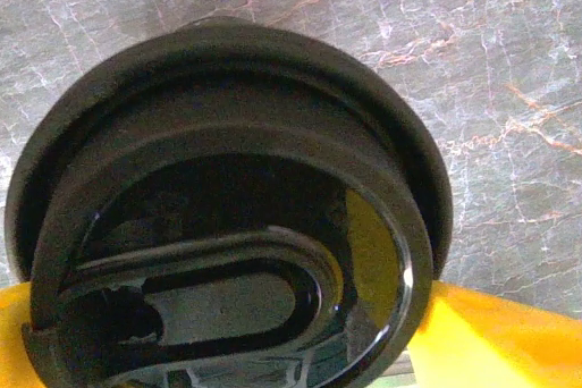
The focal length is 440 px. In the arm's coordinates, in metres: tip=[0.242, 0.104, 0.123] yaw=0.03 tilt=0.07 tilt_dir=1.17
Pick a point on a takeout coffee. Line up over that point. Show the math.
Takeout coffee: pixel (229, 253)
Where the gripper would land: (235, 301)
Error right in the picture ≈ -0.001 m
Error up in the picture ≈ 0.021 m
Picture right, in the arm's axes = (cos(yaw), sin(yaw)) = (cos(0.03), sin(0.03)) = (1.000, 0.030)
Picture up, in the arm's axes = (-sin(yaw), cos(yaw)) = (-0.030, 1.000)
Move = error right × picture right + error up × picture up = -0.001 × (1.000, 0.030) + 0.021 × (-0.030, 1.000) = (-0.002, 0.021) m
Goal = tip + move = (0.242, 0.104) + (-0.002, 0.021) = (0.240, 0.125) m
Length of the move = √((-0.002)² + 0.021²) = 0.021 m
Already lined up (within 0.02 m)? 0.021 ≥ 0.02, so no
